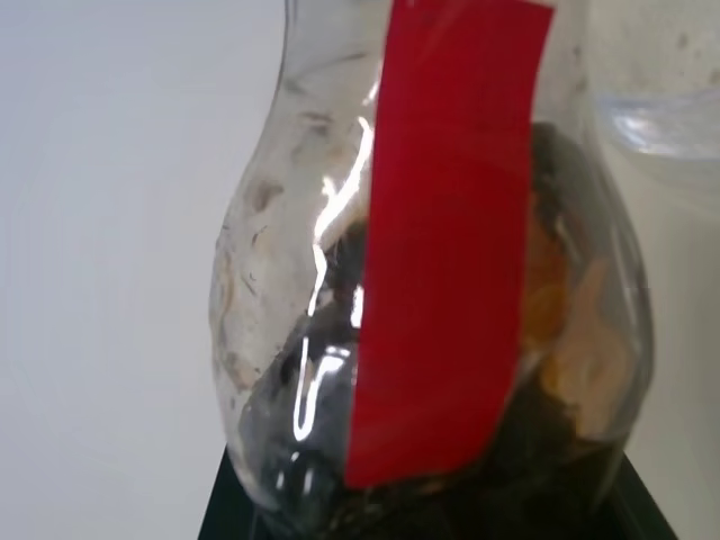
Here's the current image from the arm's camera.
depth at the spot at pixel (x=482, y=429):
0.062 m
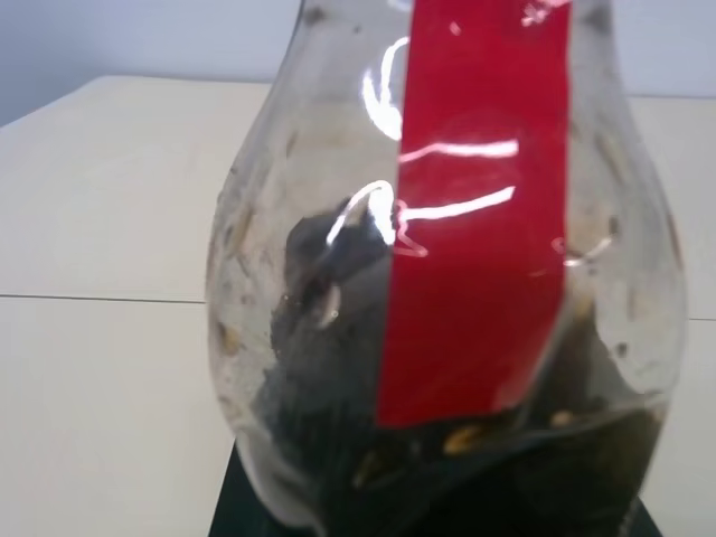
depth at the spot at pixel (x=656, y=469):
0.147 m
